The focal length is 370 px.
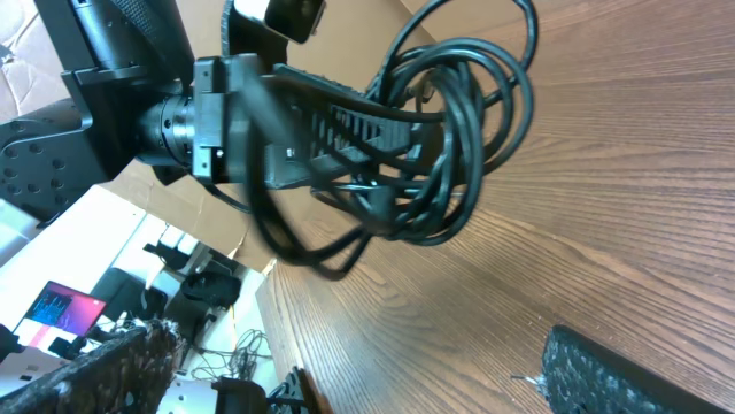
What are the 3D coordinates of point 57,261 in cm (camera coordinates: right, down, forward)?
(-263.4, 48.1, 317.3)

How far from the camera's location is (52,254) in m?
3.15

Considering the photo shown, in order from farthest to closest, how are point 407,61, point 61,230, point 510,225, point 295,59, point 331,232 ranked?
point 61,230 > point 295,59 > point 331,232 > point 510,225 > point 407,61

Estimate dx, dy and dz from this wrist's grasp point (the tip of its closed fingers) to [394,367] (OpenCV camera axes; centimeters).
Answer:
(3.8, 17.0, 37.7)

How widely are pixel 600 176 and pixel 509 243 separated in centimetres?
11.9

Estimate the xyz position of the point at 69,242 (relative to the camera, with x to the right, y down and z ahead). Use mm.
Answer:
(-2560, 317, 3204)

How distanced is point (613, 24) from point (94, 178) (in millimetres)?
624

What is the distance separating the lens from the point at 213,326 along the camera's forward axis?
3.56 metres

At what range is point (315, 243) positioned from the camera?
2.797 ft

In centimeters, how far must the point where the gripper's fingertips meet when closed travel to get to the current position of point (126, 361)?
5.2

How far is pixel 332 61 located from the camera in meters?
0.95

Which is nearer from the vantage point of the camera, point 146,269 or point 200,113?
point 200,113

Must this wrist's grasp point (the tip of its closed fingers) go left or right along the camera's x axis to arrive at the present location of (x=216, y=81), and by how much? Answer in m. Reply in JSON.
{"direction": "left", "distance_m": 0.072}

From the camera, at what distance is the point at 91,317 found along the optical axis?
235.6 cm

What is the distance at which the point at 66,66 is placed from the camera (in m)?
0.22

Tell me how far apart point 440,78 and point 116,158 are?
0.699 ft

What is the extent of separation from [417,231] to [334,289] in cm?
55.3

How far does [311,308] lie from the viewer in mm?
708

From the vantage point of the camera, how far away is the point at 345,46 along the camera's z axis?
95.6 cm

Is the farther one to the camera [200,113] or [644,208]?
[644,208]

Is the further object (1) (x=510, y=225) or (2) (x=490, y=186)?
(2) (x=490, y=186)

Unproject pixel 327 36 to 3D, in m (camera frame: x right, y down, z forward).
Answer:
(-0.092, -0.425, 0.935)

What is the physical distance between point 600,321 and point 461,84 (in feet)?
0.92

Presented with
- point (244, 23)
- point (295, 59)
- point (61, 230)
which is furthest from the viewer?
point (61, 230)

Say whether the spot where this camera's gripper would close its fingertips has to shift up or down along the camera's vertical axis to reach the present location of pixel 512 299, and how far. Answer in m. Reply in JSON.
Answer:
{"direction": "down", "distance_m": 0.066}

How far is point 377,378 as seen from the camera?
48.4 cm

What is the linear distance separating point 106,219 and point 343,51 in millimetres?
3307
